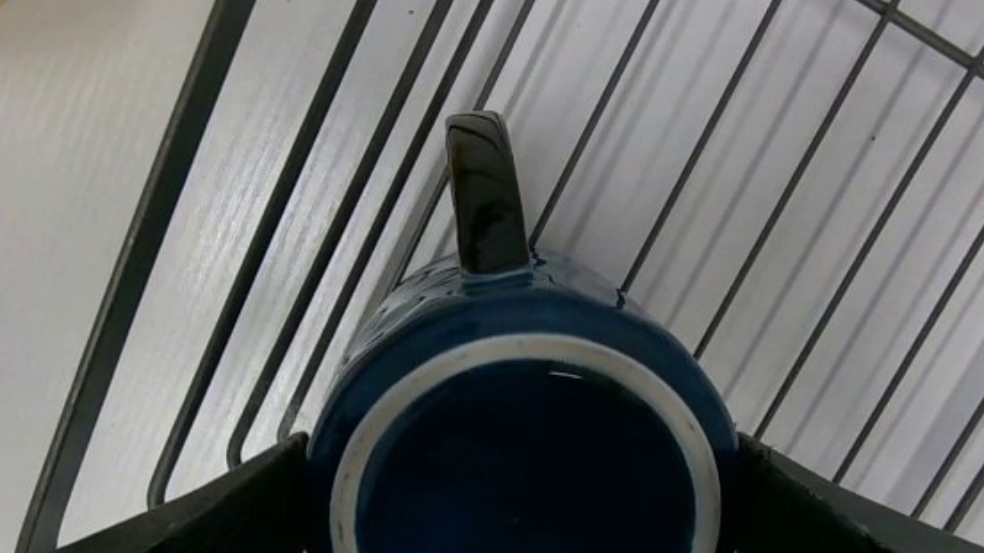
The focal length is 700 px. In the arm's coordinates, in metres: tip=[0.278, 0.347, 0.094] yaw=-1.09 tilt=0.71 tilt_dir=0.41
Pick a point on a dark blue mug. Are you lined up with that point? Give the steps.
Dark blue mug: at (524, 482)
Where the gripper would land if it went straight down: (515, 448)
Gap right in the picture ≈ 0.000 m
Gap up in the picture ≈ 0.002 m
Picture right, in the arm's axes = (cos(yaw), sin(yaw)) = (cos(-1.09), sin(-1.09)) = (0.462, -0.887)
Picture up, in the arm's axes = (-sin(yaw), cos(yaw)) = (0.887, 0.462)
Move = gap right * picture right + gap up * picture up = 0.000 * (0.462, -0.887) + 0.002 * (0.887, 0.462) = (0.002, 0.001) m
New position = tip + move = (0.278, 0.347) + (0.002, 0.001) = (0.280, 0.348) m
Length of the move = sqrt(0.002^2 + 0.001^2) = 0.002 m
Lined up (within 0.02 m)? 0.002 < 0.02, so yes
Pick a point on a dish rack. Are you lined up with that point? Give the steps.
Dish rack: at (861, 229)
Where the gripper would land if it went straight down: (515, 448)
Gap right in the picture ≈ 0.117 m
Gap up in the picture ≈ 0.047 m
Picture right, in the arm's axes = (cos(yaw), sin(yaw)) = (cos(-1.09), sin(-1.09)) = (0.462, -0.887)
Picture up, in the arm's axes = (-sin(yaw), cos(yaw)) = (0.887, 0.462)
Move = gap right * picture right + gap up * picture up = 0.117 * (0.462, -0.887) + 0.047 * (0.887, 0.462) = (0.096, -0.082) m
New position = tip + move = (0.278, 0.347) + (0.096, -0.082) = (0.374, 0.265) m
Length of the move = sqrt(0.096^2 + (-0.082)^2) = 0.126 m
Lined up (within 0.02 m)? 0.126 >= 0.02, so no
